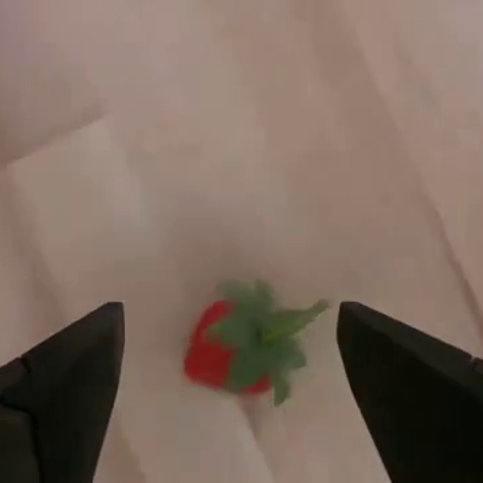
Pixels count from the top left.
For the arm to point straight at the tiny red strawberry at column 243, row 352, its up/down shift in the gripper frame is 3.5cm down.
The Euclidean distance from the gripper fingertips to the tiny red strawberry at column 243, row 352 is 5.1cm.
